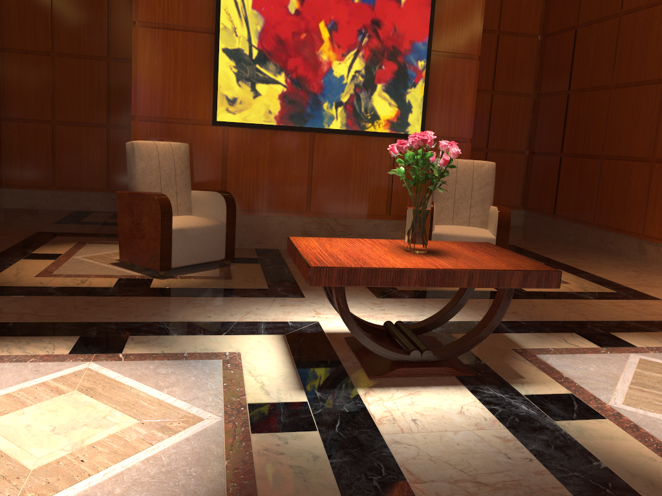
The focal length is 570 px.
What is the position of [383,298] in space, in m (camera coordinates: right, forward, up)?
(0.36, 3.96, -0.51)

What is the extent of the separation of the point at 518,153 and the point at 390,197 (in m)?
3.41

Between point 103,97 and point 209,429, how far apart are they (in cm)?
591

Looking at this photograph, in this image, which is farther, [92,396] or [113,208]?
[113,208]

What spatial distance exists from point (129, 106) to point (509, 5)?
5.20 m

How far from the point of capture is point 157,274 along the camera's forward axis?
424 cm

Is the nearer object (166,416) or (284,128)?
(166,416)

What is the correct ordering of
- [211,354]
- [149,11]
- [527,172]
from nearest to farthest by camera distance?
1. [211,354]
2. [149,11]
3. [527,172]

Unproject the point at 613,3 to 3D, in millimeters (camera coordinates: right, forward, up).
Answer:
(3236, 6555, 2538)

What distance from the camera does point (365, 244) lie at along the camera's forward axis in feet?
9.74

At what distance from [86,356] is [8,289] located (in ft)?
4.42

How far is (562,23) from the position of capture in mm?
7511

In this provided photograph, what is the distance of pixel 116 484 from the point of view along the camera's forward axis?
1.71 meters

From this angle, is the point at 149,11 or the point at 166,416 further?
the point at 149,11

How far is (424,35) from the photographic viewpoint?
5362 mm

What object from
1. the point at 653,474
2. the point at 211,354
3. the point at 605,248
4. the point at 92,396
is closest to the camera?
the point at 653,474

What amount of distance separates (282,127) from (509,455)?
379cm

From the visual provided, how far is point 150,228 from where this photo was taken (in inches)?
164

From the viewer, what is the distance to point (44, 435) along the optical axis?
195cm

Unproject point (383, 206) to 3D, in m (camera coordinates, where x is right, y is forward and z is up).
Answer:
(0.52, 5.61, 0.18)

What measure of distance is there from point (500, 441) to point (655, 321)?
2300 millimetres

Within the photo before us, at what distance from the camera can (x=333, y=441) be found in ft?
6.66

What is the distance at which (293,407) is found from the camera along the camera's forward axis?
2270 millimetres
